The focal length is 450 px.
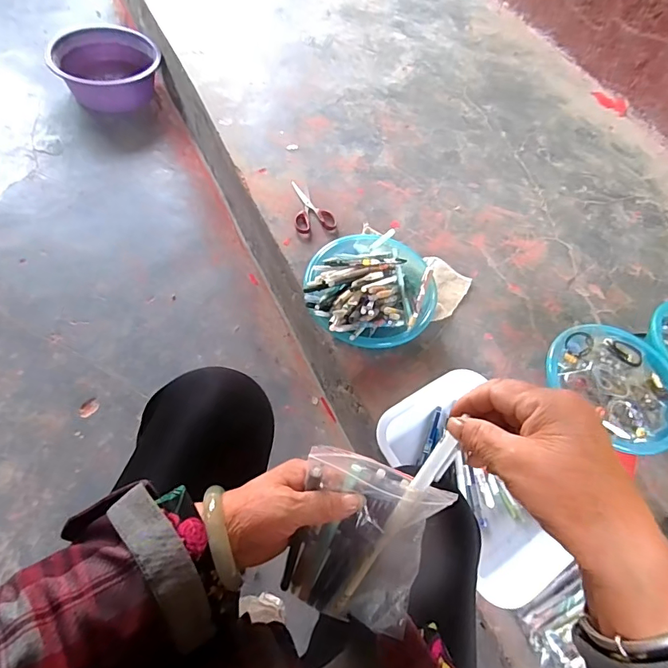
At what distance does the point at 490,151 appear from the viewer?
113.3cm

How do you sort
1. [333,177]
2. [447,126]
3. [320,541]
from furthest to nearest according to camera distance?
1. [447,126]
2. [333,177]
3. [320,541]

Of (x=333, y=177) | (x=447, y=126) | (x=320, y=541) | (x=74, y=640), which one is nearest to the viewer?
(x=74, y=640)

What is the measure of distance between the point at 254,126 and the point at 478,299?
25.90 inches

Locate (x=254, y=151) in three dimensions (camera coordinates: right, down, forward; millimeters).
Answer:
(-179, -412, 1009)

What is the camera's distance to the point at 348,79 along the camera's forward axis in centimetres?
120.8

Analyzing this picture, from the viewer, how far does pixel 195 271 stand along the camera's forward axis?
40.16 inches

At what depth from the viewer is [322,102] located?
3.742ft

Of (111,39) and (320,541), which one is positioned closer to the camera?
(320,541)

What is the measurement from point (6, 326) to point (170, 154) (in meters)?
0.60

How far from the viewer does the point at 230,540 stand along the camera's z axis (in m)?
0.32

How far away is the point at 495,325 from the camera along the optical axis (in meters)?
0.85

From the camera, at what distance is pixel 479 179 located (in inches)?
42.30

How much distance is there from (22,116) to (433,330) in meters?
1.20

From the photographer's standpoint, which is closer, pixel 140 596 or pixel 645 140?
pixel 140 596

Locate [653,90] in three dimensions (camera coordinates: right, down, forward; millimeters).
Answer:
(933, -709, 1304)

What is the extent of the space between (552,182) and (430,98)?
40.3cm

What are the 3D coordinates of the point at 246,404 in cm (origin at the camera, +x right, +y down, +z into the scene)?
(-8.7, 6.9, 44.0)

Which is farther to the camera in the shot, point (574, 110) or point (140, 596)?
point (574, 110)

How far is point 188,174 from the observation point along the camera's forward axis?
117.6 centimetres

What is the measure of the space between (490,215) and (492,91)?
1.716ft

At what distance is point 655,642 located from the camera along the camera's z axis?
199mm

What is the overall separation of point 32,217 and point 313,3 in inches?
42.13
